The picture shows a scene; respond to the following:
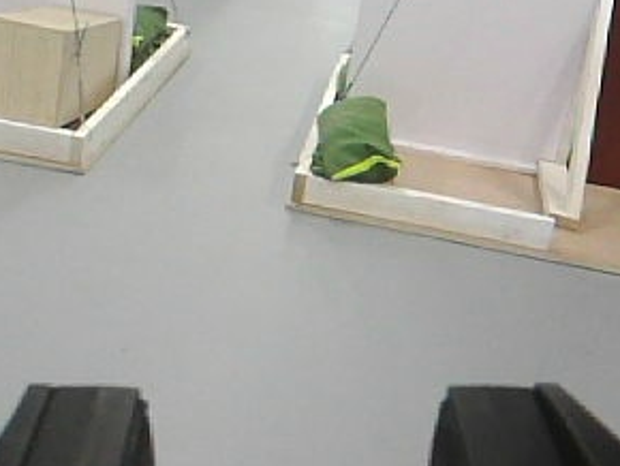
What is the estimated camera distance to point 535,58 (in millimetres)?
2917

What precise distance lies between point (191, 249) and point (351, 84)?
36.06 inches

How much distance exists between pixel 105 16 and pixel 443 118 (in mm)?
1002

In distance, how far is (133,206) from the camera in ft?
8.055

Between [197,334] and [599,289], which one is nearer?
[197,334]

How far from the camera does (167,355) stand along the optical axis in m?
1.919

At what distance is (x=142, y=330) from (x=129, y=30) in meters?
1.289

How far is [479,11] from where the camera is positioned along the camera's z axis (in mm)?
2875

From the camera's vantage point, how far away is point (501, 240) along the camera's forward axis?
2591 mm

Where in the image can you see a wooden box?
[50,63]

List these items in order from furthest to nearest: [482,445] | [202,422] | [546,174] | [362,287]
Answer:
[546,174] > [362,287] > [202,422] > [482,445]

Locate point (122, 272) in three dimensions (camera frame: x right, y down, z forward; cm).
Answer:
(-38.5, 8.1, 217.0)

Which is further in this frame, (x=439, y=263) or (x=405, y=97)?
(x=405, y=97)

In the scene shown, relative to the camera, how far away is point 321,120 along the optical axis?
278.3cm

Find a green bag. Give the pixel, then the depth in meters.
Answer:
(358, 142), 2.578 meters

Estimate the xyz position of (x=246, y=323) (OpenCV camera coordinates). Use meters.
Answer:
(-0.125, 0.177, 2.069)

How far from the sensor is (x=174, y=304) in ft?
6.859

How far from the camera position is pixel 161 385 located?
72.30 inches

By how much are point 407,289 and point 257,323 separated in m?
0.390
